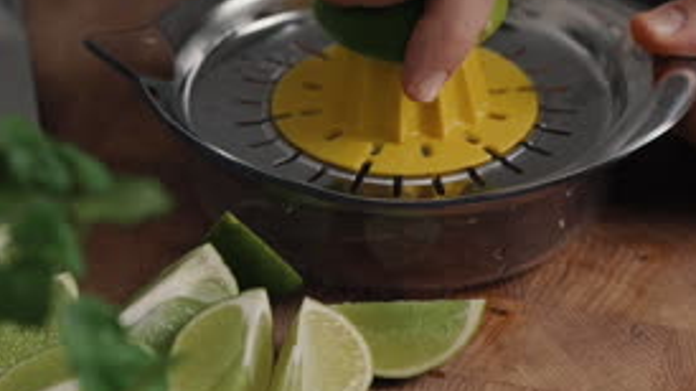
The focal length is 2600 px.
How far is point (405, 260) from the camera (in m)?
0.790
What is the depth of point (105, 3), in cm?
96.8
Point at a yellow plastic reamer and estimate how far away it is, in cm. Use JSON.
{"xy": [400, 125], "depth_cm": 82.2}
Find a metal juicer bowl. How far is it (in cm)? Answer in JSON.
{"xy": [407, 212], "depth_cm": 76.8}
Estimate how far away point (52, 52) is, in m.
0.933
